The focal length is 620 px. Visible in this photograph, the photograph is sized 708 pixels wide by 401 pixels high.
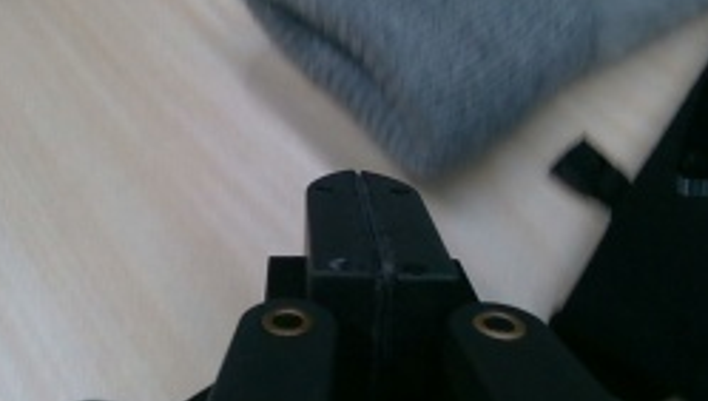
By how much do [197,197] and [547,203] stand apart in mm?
91

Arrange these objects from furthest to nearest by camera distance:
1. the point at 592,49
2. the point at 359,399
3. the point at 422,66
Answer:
1. the point at 592,49
2. the point at 422,66
3. the point at 359,399

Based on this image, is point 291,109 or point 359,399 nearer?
point 359,399

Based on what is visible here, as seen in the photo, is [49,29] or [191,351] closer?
[191,351]

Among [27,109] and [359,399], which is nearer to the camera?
[359,399]

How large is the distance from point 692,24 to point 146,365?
181mm

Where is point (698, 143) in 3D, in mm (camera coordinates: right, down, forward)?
(84, -14, 160)

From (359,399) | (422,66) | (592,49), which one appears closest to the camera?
(359,399)

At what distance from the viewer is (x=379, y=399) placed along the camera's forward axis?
8.1cm

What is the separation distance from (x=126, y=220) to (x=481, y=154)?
0.314 ft

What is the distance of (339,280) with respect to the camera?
0.258 ft

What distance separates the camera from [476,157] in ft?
0.556

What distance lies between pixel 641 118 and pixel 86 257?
153 mm

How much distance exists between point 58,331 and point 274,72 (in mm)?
91

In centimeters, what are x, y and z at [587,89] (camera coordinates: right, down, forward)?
(6.5, -3.2, 18.0)

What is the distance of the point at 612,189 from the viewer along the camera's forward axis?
163 mm

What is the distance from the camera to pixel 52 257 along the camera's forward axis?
15.1cm

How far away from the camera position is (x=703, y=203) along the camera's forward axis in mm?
149

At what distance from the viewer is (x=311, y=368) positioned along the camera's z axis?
6.5 cm

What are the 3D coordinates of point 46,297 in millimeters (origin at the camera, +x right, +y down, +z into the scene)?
(-76, 24, 146)

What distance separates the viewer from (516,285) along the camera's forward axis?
154 mm

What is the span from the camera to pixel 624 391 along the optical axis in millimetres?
135
